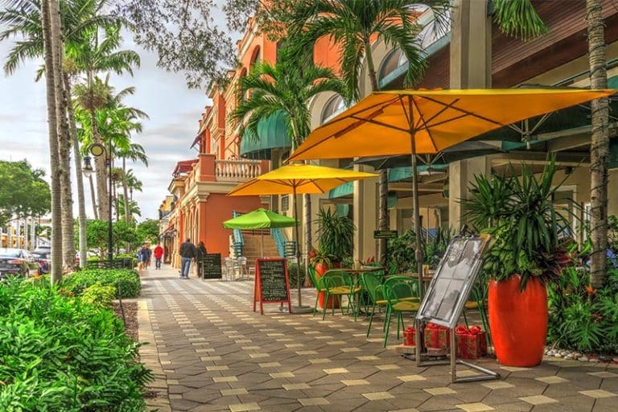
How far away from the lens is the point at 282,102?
50.7ft

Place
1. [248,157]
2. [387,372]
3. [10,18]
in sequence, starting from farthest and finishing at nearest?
[248,157]
[10,18]
[387,372]

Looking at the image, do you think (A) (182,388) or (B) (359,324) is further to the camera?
(B) (359,324)

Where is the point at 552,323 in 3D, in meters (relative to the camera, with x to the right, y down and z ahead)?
(2.66, 1.29, 6.50)

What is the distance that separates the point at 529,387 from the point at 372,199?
11.8 m

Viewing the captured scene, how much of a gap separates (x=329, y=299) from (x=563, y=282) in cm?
482

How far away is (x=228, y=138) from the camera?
36000 millimetres

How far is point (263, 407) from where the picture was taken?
4.51 m

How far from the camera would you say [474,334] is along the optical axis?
6148 millimetres

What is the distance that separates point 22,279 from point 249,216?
12.2 metres

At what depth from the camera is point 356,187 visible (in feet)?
54.9

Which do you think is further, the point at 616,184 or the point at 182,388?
the point at 616,184

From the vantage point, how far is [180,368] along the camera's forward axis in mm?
5922

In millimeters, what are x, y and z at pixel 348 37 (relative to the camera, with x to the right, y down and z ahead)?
(718, -3101, 10953)

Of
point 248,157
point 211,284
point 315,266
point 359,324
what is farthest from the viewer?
point 248,157

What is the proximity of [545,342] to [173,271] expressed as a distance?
92.3 ft

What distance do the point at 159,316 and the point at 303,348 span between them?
4.16 metres

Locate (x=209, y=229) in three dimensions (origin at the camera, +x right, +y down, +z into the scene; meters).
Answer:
(-4.59, 1.10, 27.48)

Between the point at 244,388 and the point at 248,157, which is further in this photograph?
the point at 248,157

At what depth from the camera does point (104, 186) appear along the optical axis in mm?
27750

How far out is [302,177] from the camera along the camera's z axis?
9.57 m

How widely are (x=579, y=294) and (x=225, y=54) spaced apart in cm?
668

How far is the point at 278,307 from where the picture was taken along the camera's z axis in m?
11.4
